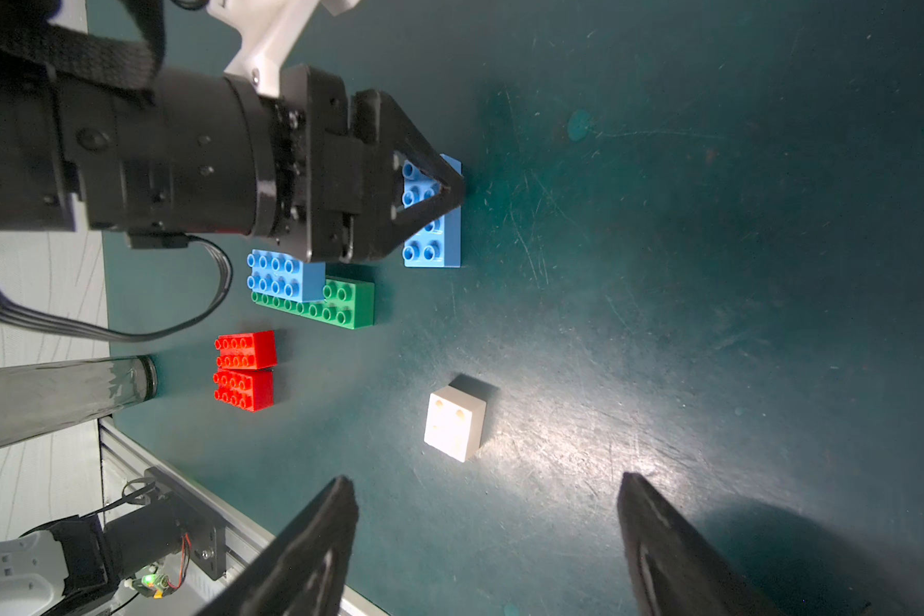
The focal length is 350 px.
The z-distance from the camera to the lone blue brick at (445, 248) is 8.6 in.
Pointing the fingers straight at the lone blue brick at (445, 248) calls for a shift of 0.7 in to the left and 0.7 in up.
